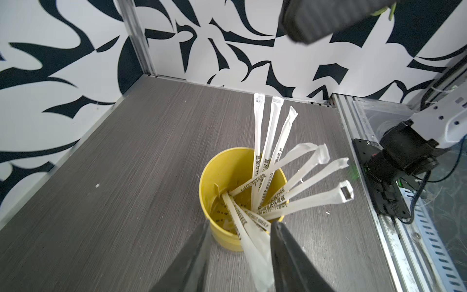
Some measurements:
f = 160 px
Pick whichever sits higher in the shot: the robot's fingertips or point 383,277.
the robot's fingertips
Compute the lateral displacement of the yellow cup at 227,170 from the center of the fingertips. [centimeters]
left: 1.7 centimeters
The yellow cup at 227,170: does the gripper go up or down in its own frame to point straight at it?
down
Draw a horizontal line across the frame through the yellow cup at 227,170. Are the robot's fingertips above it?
no
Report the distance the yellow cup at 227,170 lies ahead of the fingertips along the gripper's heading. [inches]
~6.3 inches
